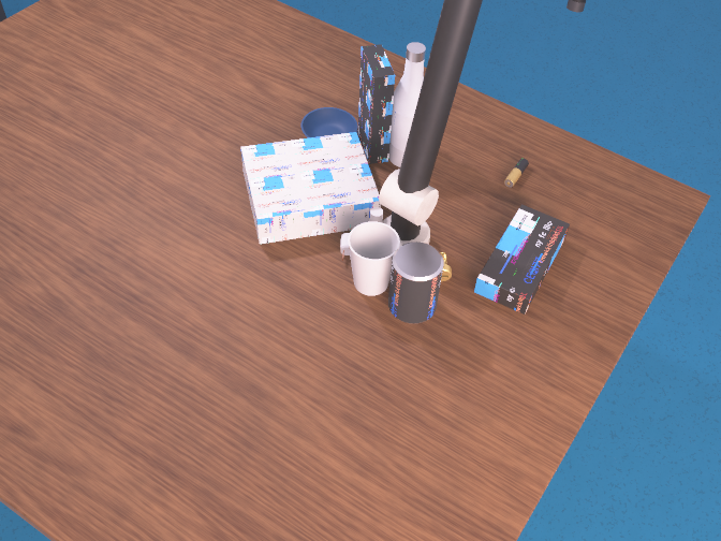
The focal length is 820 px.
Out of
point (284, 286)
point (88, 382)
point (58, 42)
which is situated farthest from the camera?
point (58, 42)

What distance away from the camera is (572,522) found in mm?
1918

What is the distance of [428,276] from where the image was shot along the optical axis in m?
1.144

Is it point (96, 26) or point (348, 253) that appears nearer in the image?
point (348, 253)

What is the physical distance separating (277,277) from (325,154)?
237 millimetres

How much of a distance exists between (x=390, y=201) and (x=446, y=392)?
0.298 m

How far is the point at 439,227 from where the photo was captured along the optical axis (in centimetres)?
135.4

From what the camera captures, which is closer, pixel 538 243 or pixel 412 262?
pixel 412 262

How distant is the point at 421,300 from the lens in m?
1.177

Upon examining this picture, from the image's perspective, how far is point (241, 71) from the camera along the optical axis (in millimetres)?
1597

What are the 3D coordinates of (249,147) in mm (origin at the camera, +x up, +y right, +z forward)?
(205, -185, 1372)

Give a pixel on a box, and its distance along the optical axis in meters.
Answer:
(376, 103), 1.340 meters

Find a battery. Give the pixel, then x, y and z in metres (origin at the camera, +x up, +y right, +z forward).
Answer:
[516,173], at (0.170, 0.274, 1.417)

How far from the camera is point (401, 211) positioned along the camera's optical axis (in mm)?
1224

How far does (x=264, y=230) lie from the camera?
4.243 ft

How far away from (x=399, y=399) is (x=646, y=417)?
120.5 centimetres

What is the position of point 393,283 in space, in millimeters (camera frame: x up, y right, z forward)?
(-19, 48, 1183)

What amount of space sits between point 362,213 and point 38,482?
60.5 cm

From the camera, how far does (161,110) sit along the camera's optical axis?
4.971ft
